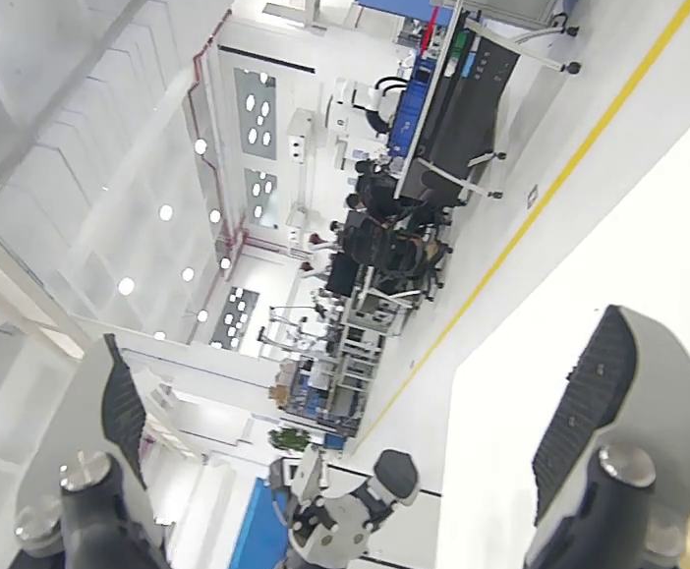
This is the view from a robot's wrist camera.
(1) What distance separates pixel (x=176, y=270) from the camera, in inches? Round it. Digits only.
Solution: 222
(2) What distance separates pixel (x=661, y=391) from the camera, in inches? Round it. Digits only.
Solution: 3
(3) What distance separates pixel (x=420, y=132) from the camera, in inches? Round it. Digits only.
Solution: 119
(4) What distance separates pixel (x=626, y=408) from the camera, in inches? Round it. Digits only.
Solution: 3
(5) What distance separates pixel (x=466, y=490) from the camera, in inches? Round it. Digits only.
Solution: 25
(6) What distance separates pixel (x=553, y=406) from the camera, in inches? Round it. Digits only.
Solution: 18
